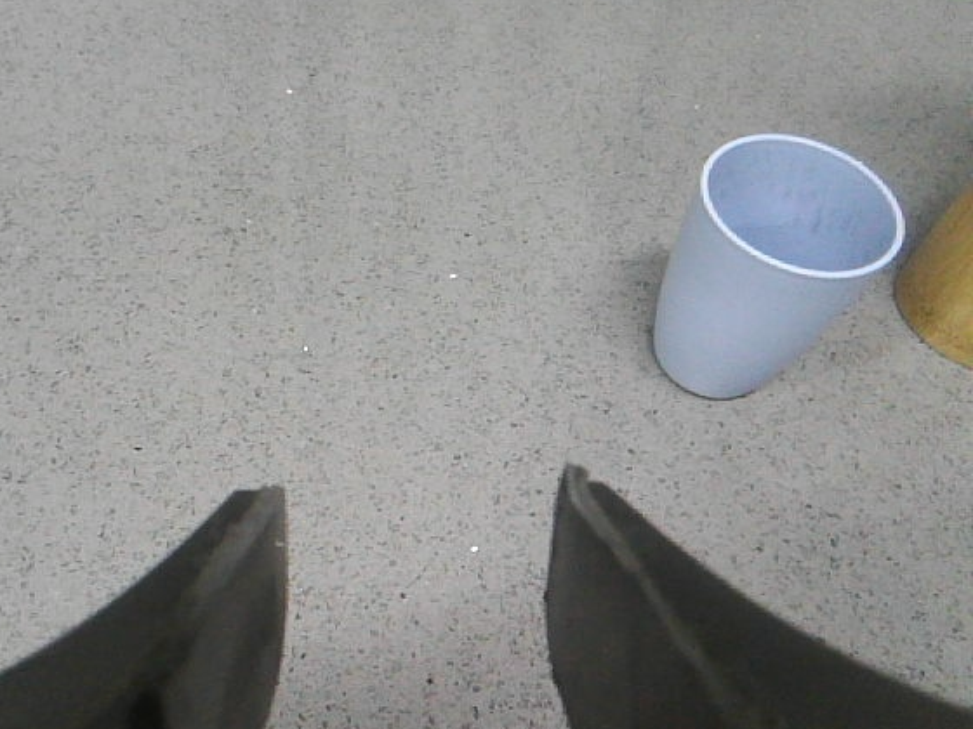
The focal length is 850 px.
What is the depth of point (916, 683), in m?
0.333
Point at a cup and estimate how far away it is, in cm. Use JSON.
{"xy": [793, 224], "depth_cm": 38.0}
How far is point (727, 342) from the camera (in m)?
0.358
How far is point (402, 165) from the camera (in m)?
0.483
